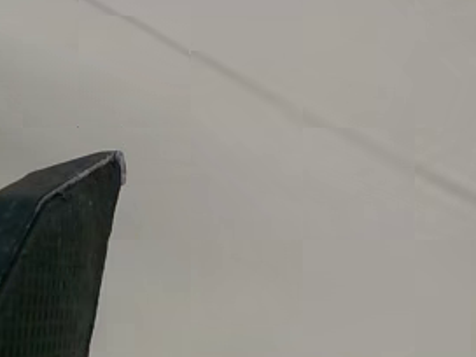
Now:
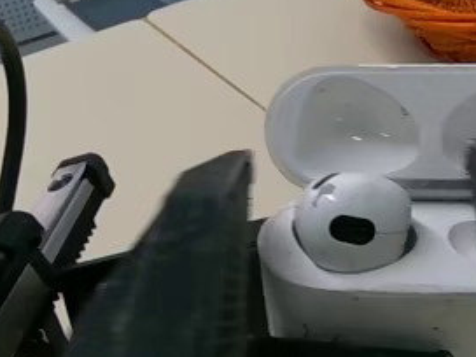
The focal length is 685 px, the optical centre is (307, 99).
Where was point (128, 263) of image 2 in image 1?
on the gripper
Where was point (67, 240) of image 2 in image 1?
out of view
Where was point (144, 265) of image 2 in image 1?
on the gripper
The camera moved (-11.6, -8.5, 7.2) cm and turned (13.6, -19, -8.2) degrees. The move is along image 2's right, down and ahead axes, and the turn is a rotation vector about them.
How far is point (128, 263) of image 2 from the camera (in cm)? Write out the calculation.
Match in image 1: it moves with the camera, so can't triangulate
Depth: about 6.9 cm
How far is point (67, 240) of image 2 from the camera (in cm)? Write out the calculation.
Match in image 1: out of view, so can't triangulate
Depth: about 16.3 cm
